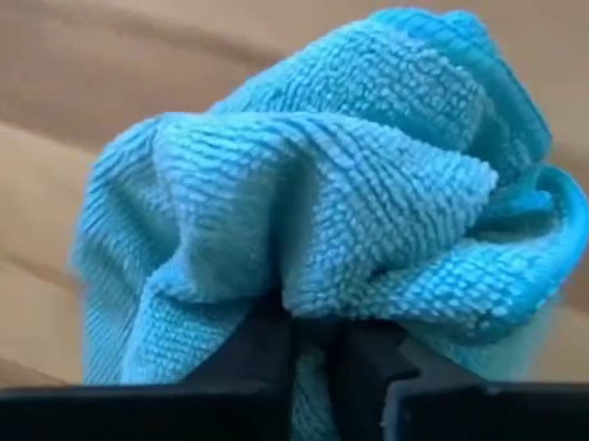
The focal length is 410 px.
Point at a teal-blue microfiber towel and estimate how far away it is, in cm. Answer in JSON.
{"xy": [355, 189], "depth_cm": 7.6}
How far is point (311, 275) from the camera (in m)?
0.08
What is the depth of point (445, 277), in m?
0.08
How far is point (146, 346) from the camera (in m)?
0.09
